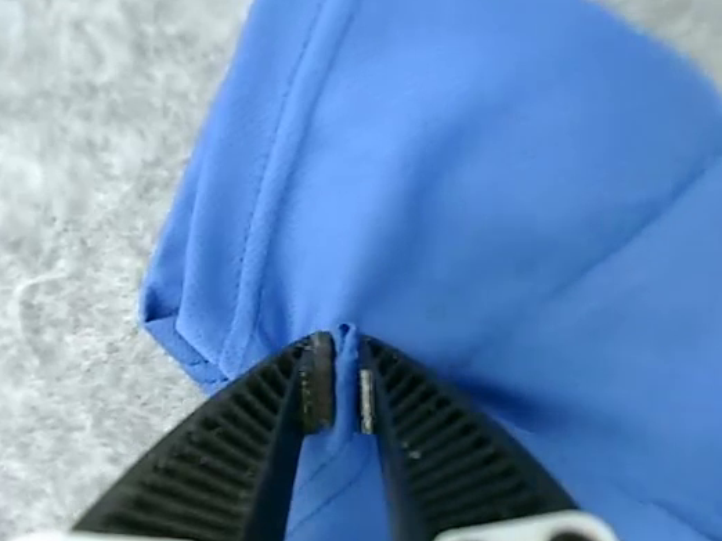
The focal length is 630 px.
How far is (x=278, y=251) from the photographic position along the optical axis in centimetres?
13.9

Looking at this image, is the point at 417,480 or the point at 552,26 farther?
the point at 552,26

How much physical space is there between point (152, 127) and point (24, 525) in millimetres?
109

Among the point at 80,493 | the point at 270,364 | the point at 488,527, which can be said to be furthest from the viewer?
the point at 80,493

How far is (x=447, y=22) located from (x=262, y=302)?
0.073 meters

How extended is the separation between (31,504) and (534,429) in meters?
0.129

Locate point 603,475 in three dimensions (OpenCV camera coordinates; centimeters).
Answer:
(5.6, 4.7, 14.8)

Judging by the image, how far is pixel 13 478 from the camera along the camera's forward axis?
0.537ft

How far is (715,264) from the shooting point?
0.142 m

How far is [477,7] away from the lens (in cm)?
13.4

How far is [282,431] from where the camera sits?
0.104 m

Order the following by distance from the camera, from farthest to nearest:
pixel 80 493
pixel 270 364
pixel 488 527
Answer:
pixel 80 493
pixel 270 364
pixel 488 527

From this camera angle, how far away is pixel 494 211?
0.139m

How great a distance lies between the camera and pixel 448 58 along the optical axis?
134 millimetres

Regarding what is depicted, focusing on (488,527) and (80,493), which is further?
(80,493)

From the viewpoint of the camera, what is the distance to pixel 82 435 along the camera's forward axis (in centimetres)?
16.3

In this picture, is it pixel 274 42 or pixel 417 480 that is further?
pixel 274 42

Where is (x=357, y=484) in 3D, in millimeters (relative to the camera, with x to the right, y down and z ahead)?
(-1, 46, 137)

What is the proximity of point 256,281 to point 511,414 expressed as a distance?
2.60 inches

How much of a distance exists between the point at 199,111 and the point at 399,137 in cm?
4.7

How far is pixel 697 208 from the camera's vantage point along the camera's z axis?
0.141 meters

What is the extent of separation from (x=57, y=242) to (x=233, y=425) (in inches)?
3.04

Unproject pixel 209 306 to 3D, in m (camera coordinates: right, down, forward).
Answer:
(-0.034, 0.008, 0.140)
